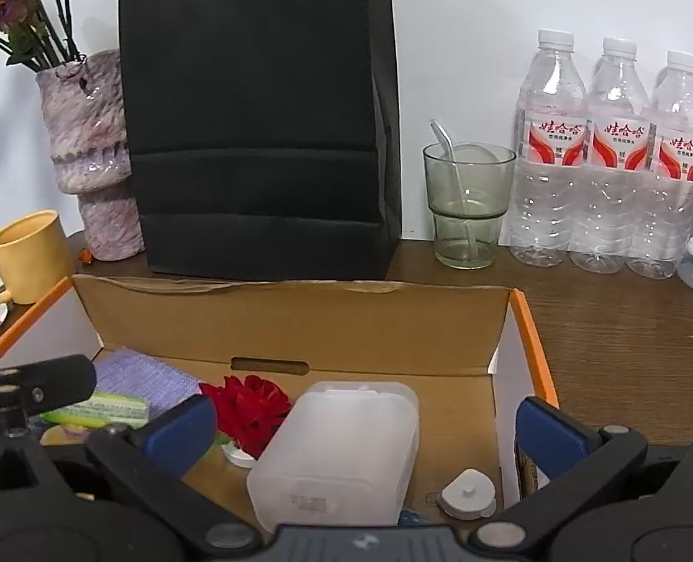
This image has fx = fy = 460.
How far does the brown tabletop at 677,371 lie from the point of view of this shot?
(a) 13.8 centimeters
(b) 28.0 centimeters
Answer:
b
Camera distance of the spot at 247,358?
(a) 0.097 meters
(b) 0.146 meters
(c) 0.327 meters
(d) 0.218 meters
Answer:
c
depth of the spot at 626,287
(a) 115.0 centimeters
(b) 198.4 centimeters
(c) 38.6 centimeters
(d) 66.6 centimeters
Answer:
c
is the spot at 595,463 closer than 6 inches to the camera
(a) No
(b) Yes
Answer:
b
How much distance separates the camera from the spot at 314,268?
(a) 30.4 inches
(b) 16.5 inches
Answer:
b
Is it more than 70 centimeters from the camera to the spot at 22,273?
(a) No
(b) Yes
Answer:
a
